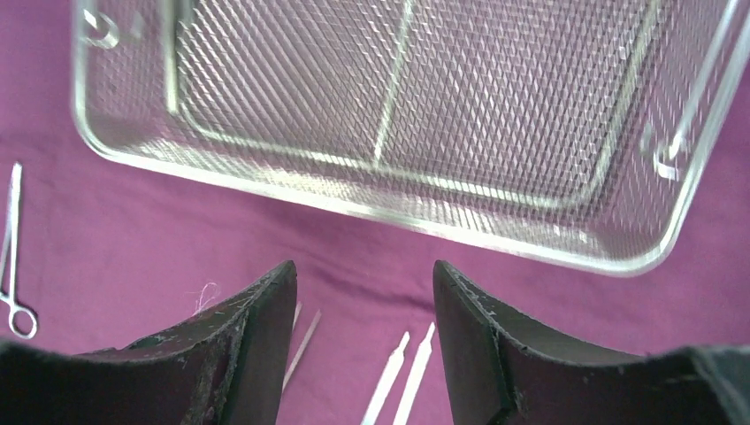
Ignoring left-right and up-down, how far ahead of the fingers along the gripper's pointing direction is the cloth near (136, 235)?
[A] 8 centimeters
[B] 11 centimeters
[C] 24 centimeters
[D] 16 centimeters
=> [B]
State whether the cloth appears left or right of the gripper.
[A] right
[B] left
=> [B]
